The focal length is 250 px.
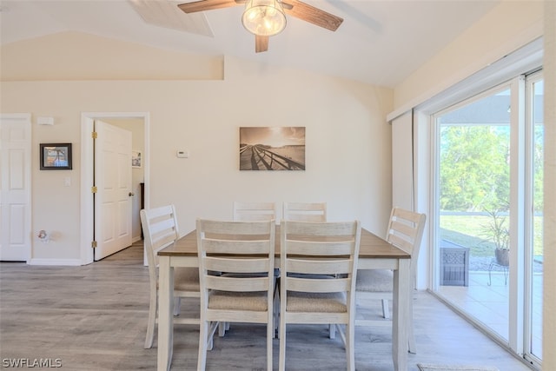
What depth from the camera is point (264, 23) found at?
166 cm

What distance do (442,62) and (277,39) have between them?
1.61 metres

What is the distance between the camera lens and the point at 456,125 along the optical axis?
240cm

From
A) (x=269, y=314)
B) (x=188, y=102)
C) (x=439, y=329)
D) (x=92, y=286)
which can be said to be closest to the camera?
(x=269, y=314)

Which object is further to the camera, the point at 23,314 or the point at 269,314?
the point at 23,314

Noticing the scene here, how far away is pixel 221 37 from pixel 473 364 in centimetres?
364

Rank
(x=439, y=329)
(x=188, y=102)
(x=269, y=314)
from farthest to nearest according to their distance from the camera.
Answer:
(x=188, y=102) → (x=439, y=329) → (x=269, y=314)

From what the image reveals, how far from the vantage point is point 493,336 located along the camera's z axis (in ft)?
6.12

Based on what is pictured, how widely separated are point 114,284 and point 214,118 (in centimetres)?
223

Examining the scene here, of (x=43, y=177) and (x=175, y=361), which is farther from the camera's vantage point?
(x=43, y=177)

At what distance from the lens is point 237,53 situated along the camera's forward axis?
10.5ft

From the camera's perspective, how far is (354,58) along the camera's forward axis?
279 centimetres

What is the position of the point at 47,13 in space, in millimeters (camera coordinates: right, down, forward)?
(-2782, -2074, 3062)

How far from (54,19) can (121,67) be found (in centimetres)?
88

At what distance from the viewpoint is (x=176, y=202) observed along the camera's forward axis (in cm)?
331

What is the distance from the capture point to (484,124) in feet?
6.85

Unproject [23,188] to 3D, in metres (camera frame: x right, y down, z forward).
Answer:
(-3.47, 0.04, 3.47)

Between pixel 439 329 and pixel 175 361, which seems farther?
pixel 439 329

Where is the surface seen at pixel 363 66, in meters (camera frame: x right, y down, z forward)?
(0.98, -1.36, 2.90)

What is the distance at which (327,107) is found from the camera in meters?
3.29

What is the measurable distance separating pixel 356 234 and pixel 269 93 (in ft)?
8.13

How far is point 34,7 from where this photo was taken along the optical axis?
2.95 m

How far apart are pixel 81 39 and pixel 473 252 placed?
5224 mm
